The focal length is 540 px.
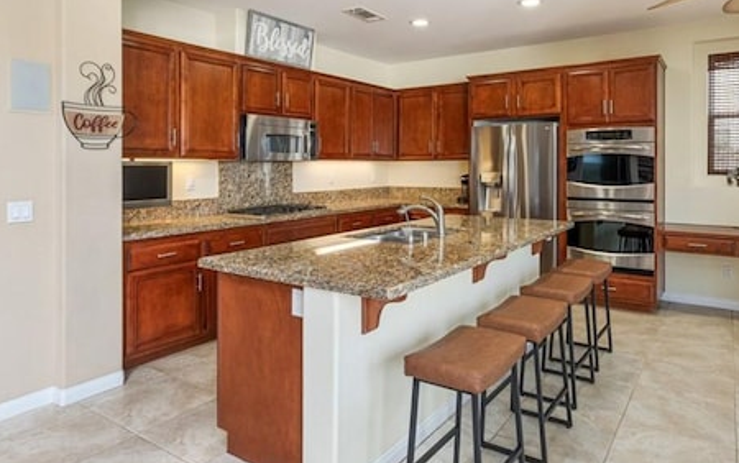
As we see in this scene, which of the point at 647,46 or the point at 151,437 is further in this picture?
the point at 647,46

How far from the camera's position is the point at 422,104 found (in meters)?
6.42

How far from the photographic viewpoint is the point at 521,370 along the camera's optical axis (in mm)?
2598

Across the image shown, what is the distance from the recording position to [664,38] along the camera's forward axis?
5.10 metres

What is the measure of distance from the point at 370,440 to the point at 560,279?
5.47ft

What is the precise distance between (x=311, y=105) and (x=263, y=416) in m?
3.64

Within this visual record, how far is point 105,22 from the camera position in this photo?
10.8 ft

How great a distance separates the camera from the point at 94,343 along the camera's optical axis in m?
3.36

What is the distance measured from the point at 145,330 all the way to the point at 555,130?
4019mm

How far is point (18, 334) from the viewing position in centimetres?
311

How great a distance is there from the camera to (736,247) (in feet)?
14.3

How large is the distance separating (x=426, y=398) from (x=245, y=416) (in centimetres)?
89

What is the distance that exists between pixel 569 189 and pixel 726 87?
5.59 feet

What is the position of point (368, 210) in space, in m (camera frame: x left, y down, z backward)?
(0.00, -0.22, -5.81)

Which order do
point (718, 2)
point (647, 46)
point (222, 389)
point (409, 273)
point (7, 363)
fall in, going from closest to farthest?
point (409, 273), point (222, 389), point (7, 363), point (718, 2), point (647, 46)

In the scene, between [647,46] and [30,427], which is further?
[647,46]

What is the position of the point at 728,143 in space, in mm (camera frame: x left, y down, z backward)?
(-3383, -827, -4902)

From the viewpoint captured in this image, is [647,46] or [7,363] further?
[647,46]

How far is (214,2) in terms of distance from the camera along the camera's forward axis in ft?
15.1

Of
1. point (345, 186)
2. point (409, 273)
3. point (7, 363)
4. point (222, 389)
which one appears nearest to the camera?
point (409, 273)

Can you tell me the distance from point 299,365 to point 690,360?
297cm

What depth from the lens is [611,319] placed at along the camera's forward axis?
4733mm

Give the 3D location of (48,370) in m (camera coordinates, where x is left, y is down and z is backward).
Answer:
(1.84, 0.80, -3.23)
